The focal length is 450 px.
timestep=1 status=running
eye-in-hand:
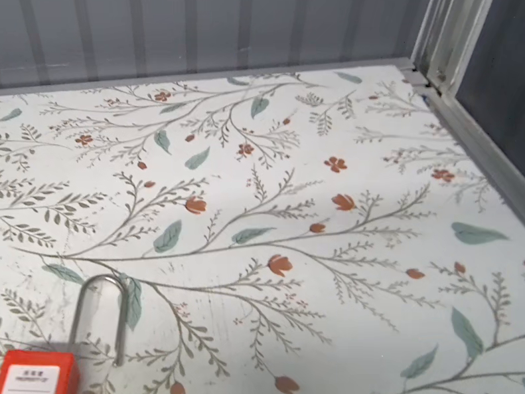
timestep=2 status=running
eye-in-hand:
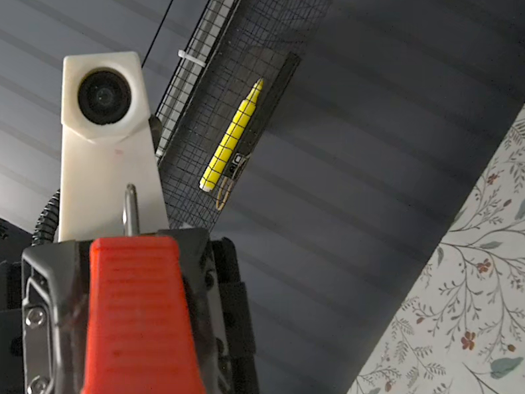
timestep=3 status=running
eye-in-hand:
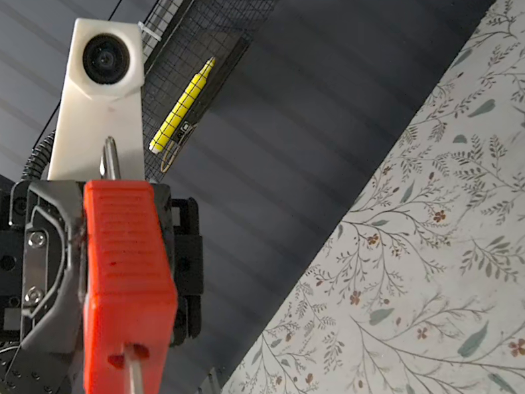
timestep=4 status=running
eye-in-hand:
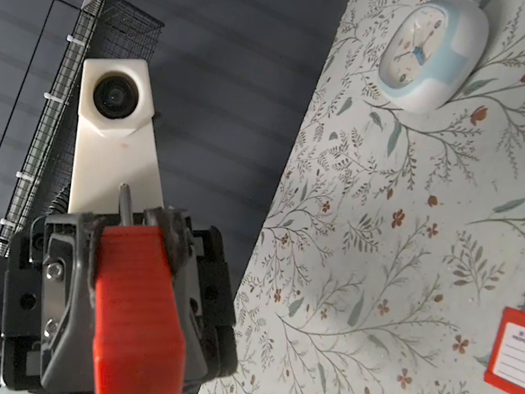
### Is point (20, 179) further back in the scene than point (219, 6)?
nope

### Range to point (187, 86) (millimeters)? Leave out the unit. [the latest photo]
721

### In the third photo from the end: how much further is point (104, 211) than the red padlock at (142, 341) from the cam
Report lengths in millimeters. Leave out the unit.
90

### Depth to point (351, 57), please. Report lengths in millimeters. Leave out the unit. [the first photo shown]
529

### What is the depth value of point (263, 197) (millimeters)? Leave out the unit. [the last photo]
790

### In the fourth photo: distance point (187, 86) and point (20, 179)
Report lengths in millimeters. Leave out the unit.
301

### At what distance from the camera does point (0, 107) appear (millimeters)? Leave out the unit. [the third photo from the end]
570

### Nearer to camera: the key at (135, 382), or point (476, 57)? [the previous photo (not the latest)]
key at (135, 382)

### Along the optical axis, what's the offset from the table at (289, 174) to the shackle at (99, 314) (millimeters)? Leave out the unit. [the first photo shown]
-104

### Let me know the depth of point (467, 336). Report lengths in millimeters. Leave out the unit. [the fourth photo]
363

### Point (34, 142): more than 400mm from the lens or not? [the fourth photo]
yep

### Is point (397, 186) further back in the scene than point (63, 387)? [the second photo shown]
yep

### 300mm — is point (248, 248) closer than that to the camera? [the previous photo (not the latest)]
nope

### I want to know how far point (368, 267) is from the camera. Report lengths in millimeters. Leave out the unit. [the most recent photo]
479

